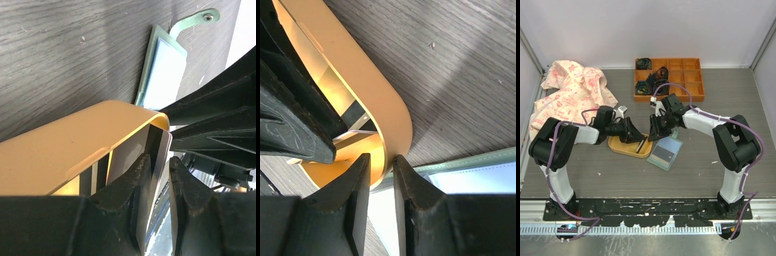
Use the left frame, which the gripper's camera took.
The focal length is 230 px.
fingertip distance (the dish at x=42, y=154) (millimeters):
79
